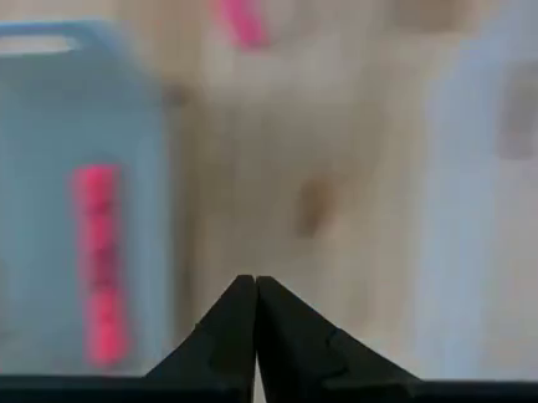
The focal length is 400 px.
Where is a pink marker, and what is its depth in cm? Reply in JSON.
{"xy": [100, 260], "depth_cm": 24.6}
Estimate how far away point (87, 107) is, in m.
0.246
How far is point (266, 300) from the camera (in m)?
0.089
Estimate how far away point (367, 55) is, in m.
0.222
